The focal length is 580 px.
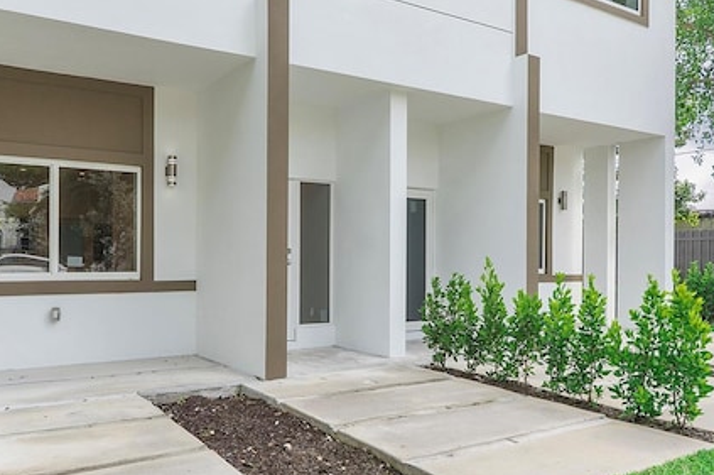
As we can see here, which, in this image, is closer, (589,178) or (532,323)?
(532,323)

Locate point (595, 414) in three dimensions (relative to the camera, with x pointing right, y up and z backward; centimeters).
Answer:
(199, -151, -513)

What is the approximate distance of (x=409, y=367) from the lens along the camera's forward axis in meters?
6.72

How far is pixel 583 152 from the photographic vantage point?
11.5 metres

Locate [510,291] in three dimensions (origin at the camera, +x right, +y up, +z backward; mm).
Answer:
(1994, -724, -7942)

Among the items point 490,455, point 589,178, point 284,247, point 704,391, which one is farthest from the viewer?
point 589,178

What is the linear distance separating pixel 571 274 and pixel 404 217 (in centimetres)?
519

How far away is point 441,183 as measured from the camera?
9222 millimetres

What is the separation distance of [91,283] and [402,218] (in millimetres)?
3768

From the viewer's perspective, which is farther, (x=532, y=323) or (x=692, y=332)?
(x=532, y=323)

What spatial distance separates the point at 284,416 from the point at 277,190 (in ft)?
7.23

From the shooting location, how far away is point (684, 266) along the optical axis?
14.9 meters

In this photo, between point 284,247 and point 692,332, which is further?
point 284,247

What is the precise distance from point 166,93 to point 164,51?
1.31 metres

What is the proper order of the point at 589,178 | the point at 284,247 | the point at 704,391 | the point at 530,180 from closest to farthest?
the point at 704,391 < the point at 284,247 < the point at 530,180 < the point at 589,178

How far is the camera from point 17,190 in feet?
19.8

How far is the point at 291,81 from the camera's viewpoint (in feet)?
22.0

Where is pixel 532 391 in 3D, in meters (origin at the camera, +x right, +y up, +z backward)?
(1.71, -1.53, -5.93)

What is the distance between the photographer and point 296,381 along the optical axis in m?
5.80

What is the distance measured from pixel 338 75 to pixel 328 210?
2.07 metres

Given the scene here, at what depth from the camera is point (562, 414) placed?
16.7ft

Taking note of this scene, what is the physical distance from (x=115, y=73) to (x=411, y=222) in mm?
4713

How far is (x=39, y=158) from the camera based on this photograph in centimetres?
611
